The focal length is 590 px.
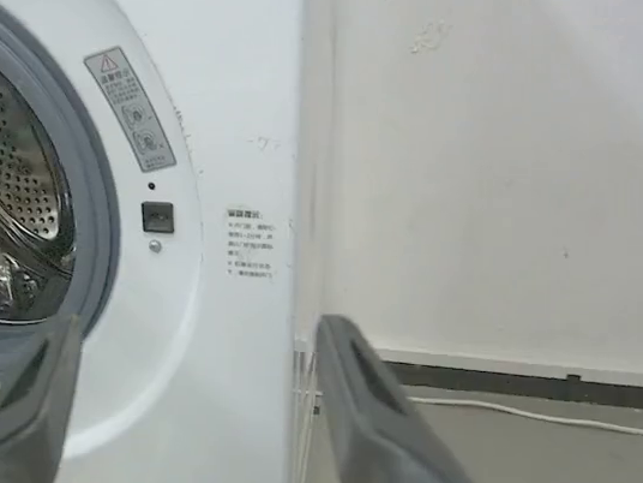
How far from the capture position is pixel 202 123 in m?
0.346

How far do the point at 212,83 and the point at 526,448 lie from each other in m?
0.777

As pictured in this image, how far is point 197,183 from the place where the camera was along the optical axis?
0.360 m

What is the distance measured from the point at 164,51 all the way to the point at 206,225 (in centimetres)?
10.5

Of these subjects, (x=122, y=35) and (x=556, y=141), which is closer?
(x=122, y=35)

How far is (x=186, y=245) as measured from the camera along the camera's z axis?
395 mm

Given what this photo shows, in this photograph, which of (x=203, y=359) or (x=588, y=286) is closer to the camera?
(x=203, y=359)

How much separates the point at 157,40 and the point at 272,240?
0.442 ft

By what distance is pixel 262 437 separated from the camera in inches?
16.98

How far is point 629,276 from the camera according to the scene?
0.926 meters

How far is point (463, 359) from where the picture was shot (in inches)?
38.84

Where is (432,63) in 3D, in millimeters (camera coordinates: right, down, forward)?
(135, -228, 834)

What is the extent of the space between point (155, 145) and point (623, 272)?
30.12 inches

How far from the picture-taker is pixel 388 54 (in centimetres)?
83.3

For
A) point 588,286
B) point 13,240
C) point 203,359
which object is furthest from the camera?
point 588,286

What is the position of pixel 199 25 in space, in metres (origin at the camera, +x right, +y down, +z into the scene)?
(-0.067, -0.118, 0.327)

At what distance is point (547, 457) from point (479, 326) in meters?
0.207

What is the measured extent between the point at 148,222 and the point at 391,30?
539mm

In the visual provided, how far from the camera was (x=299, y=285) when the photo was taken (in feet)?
1.287

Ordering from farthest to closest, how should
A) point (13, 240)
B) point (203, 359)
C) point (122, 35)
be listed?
point (13, 240) > point (203, 359) > point (122, 35)

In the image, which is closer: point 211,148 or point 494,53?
point 211,148

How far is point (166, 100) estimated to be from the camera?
0.359 meters

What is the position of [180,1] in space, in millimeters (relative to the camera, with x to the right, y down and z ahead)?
(-77, -130, 322)
